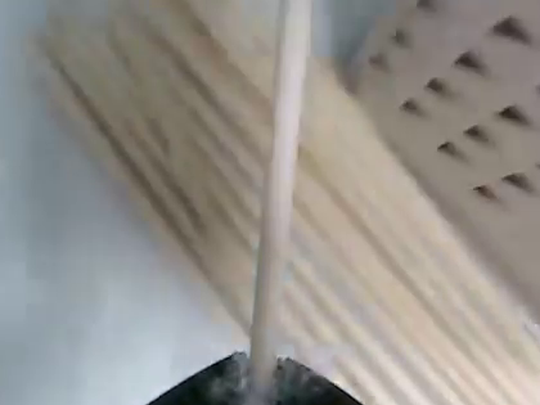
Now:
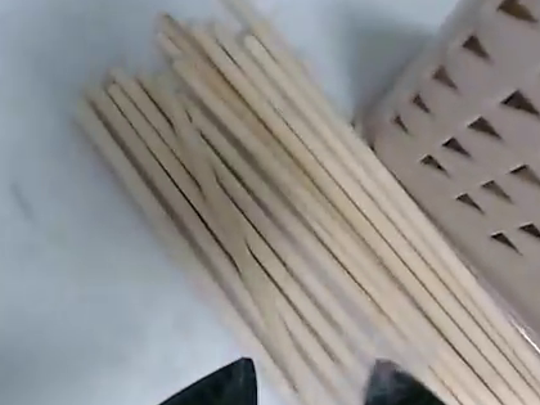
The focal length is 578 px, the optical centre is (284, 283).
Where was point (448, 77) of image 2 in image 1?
[433, 7]
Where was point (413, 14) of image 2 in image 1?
out of view
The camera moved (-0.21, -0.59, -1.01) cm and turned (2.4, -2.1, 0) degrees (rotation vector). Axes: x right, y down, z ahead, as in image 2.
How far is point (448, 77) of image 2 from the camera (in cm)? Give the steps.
Same point in image 1: (433, 7)
Lens distortion: small
Corrected for the turn = (433, 7) rotated by (-2.4, 2.1, 0) degrees = (453, 34)
Parallax in y = 34 - 77 = -43 px
Pixels from centre = 34 - 283 = -249 px
Depth = (focal length * move down - pixels from centre * move ahead) / parallax = (578 * (-0.59) - (-249) * (-1.01)) / (-43) = (-341.02 - 251.49) / (-43) = -592.51 / (-43) = 13.8 cm
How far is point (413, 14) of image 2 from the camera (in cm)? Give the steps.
Same point in image 1: out of view, so can't triangulate
Depth ~ 21.4 cm
